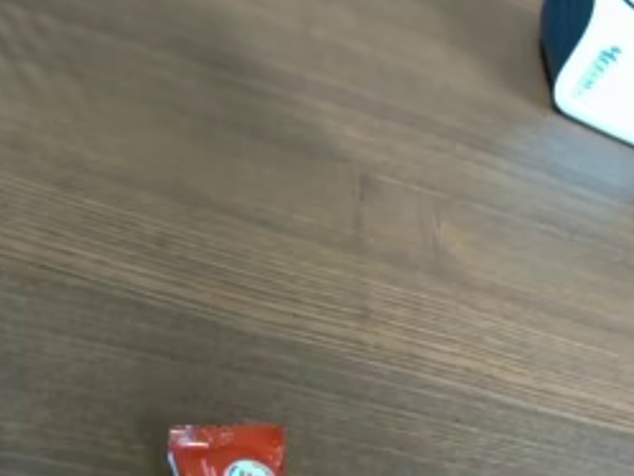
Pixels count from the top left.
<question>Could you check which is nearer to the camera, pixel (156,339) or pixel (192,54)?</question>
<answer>Pixel (156,339), I think.</answer>
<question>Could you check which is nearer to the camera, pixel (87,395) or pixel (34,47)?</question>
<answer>Pixel (87,395), I think.</answer>
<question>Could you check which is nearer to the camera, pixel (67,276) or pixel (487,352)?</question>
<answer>Pixel (67,276), I think.</answer>
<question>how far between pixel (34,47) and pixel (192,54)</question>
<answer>roughly 2.8 inches</answer>
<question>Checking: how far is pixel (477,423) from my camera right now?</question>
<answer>Maybe 11.2 inches.</answer>
